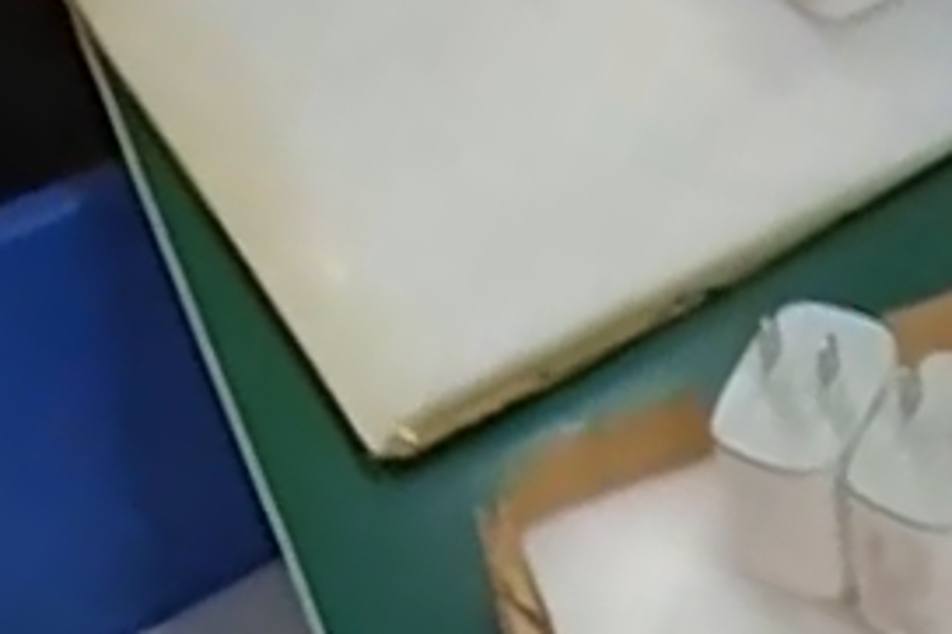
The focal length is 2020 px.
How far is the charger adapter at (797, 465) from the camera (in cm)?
41.6
